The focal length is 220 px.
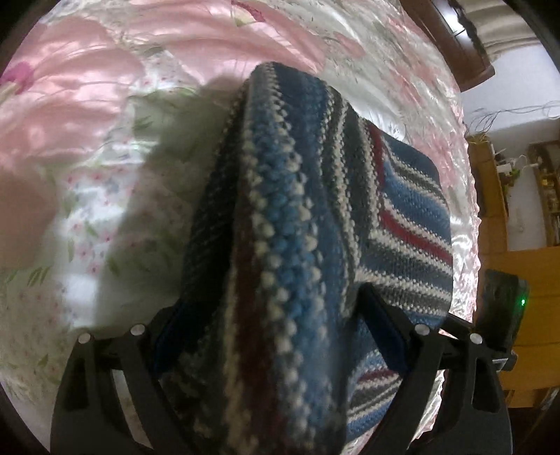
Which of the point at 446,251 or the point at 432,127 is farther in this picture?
the point at 432,127

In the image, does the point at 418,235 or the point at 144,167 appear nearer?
the point at 144,167

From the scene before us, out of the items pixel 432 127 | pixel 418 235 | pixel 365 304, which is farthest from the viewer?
pixel 432 127

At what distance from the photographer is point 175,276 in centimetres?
9.1

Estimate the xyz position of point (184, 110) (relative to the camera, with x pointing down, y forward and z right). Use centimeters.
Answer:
(-6.6, 9.6, -5.3)

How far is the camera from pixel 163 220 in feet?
0.294

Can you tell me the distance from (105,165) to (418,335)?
0.493ft

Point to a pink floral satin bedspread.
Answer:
(77, 104)

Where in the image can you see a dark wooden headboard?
(454,42)

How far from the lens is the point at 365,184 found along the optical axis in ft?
0.362

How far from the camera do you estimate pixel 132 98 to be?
0.251 feet

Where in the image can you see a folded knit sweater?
(280,217)

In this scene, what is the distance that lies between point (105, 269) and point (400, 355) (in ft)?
0.416

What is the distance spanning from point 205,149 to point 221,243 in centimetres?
5.5

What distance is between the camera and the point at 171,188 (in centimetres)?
9.2

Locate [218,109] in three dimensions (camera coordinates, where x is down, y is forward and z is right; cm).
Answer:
(-7.1, 10.8, -3.7)

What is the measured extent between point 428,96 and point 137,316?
0.802 metres

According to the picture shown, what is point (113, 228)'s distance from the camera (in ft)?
0.241

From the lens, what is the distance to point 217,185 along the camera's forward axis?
0.281 ft

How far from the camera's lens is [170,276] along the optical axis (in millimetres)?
89
